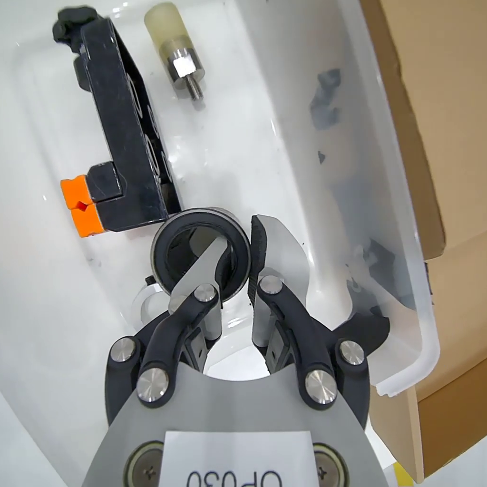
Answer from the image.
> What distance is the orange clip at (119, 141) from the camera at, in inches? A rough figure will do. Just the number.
4
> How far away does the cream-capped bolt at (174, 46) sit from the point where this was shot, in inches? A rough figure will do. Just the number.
6
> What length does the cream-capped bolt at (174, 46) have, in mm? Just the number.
66
